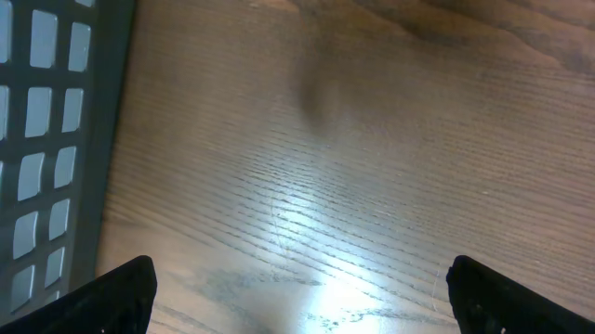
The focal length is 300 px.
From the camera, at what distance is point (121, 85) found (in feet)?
0.733

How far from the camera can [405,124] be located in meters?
0.196

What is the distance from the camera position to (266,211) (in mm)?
223

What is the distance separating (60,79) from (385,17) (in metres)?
0.192

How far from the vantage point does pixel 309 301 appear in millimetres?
232

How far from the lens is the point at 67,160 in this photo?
0.188 metres

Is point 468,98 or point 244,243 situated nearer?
point 468,98

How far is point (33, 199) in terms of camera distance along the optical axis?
0.560 ft

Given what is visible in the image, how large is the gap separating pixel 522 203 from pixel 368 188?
0.098 m

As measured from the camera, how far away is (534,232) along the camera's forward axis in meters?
0.195

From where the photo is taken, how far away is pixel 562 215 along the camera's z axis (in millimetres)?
190

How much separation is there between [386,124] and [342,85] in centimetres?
3.8

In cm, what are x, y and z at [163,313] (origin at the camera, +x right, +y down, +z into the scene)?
(-11.7, 12.5, 25.6)

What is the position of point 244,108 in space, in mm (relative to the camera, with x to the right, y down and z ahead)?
(-39, -42, 212)

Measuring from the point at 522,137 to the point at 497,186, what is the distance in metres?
0.033

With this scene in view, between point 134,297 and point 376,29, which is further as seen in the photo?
point 376,29

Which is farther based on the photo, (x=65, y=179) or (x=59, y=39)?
(x=65, y=179)
